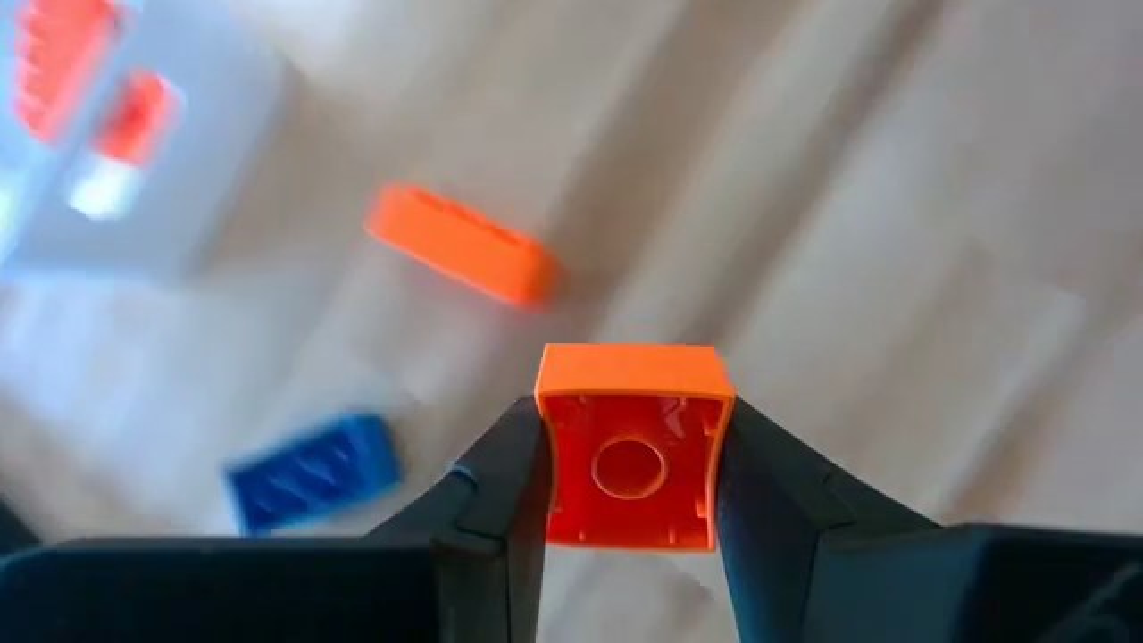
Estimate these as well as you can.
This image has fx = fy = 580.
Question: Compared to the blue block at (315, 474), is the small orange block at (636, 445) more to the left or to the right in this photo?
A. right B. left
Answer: A.

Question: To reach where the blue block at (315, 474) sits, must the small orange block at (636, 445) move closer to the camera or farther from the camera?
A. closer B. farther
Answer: B.

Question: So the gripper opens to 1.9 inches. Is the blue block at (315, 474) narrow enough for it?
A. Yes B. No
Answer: A.

